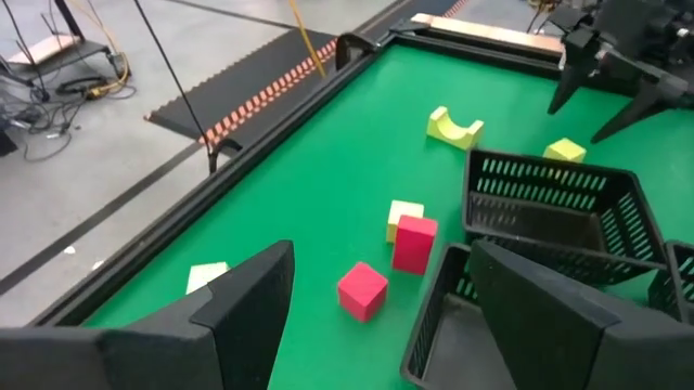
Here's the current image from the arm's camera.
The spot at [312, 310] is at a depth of 294 mm.
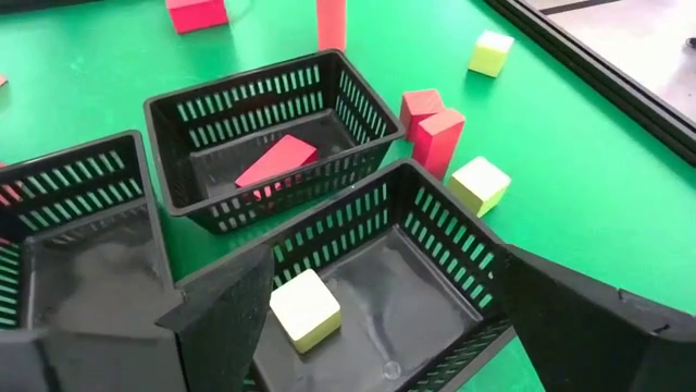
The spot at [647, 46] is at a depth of 1696 mm.
